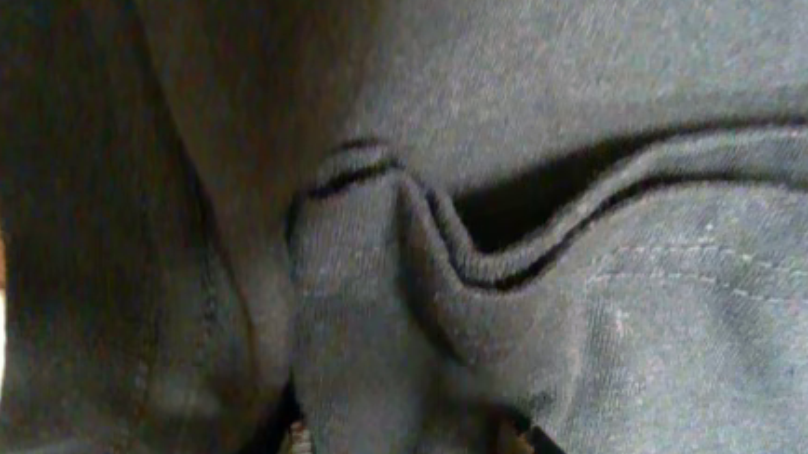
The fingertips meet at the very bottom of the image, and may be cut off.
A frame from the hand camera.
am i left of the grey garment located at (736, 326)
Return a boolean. True
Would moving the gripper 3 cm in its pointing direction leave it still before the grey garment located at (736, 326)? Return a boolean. False
